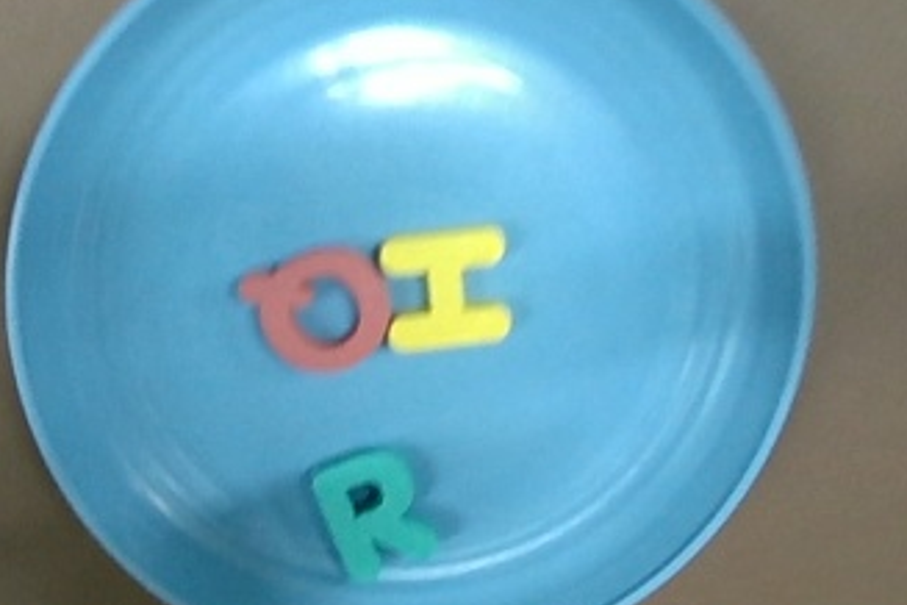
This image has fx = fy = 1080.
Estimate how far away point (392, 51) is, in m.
0.267
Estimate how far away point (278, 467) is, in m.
0.284
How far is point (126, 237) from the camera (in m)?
0.265
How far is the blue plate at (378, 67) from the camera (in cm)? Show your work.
True size ≈ 19.6 cm
Opposite edges: (9, 278), (811, 278)
Size in pixels = 811 − 9 = 802 px
Distance from the camera = focal length × true size ÷ size in pixels = 1080 × 19.6 ÷ 802 = 26.4 cm
